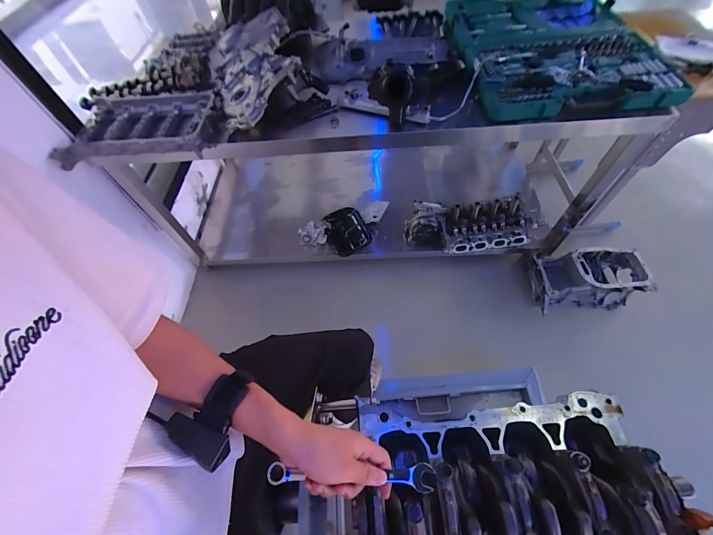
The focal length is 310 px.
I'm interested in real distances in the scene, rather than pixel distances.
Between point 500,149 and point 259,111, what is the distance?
4.472 ft

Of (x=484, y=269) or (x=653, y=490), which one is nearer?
(x=653, y=490)

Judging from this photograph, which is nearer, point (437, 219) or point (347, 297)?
point (437, 219)

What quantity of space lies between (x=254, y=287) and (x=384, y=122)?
116.1cm

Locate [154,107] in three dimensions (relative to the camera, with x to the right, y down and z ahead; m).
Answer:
(-0.673, -0.536, 1.047)

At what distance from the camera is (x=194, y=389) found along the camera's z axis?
349mm

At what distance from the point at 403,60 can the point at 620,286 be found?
120.1cm

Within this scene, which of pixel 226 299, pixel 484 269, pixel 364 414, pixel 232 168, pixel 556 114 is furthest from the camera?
pixel 232 168

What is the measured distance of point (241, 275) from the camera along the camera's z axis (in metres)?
1.704

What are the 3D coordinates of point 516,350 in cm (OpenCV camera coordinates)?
(85.0, 44.1, 166.4)

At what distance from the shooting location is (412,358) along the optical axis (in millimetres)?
1840

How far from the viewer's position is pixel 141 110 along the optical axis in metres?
1.045

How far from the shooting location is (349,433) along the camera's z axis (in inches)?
14.62

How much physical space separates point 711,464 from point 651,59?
5.280 ft

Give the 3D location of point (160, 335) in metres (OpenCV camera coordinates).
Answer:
(-0.228, 0.079, 0.365)

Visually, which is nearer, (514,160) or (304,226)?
(304,226)

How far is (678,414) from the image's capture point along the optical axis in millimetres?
1399

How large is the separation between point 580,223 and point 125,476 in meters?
1.839

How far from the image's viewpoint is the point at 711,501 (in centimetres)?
127.6

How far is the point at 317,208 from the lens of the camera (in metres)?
1.685

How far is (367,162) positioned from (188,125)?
102.1 centimetres

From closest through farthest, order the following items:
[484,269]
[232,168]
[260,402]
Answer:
[260,402], [484,269], [232,168]

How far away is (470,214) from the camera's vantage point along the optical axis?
1.442 metres
